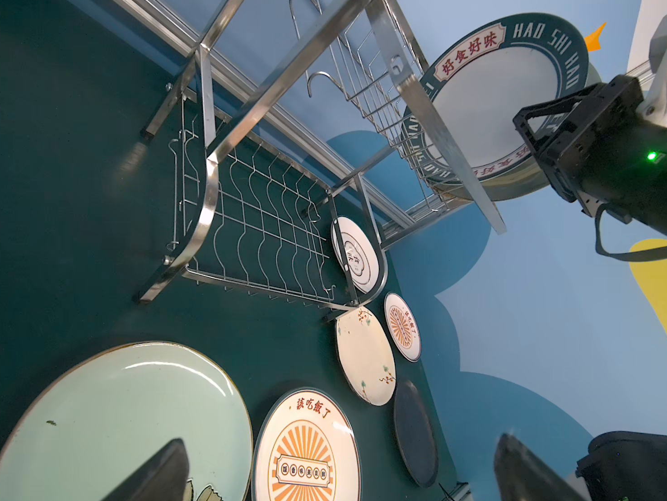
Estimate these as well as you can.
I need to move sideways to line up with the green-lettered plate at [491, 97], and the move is 19 cm right.
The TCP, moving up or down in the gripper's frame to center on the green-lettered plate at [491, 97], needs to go 9 cm up.
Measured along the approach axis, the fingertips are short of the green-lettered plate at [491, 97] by 37 cm.
